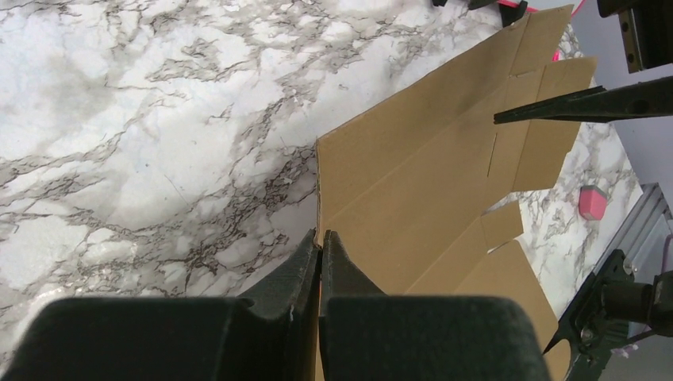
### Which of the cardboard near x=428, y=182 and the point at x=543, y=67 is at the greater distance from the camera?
point at x=543, y=67

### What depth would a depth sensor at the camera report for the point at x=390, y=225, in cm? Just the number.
25.3

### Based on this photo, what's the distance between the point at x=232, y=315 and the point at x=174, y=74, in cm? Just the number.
33.0

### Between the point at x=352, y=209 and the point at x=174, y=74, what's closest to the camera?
point at x=352, y=209

